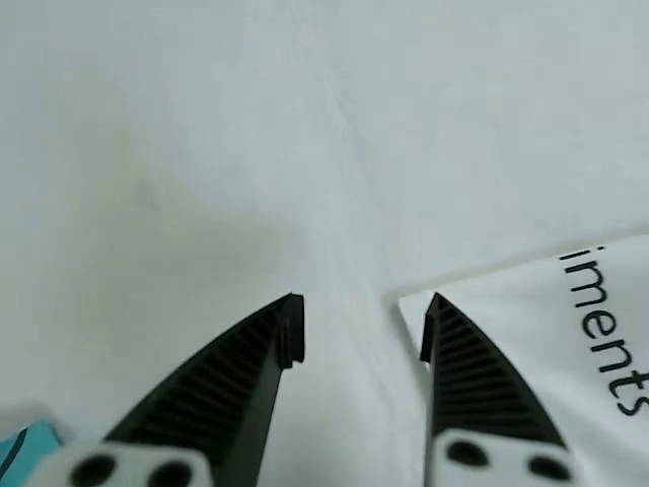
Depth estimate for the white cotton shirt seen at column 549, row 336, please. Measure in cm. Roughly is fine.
20
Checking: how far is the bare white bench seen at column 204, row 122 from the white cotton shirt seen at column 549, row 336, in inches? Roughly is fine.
8
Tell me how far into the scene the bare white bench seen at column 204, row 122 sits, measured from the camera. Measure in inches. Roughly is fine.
10
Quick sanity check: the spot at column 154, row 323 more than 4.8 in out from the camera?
Yes
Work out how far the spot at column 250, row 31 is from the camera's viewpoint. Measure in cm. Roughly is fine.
24
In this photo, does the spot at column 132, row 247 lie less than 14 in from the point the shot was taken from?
Yes
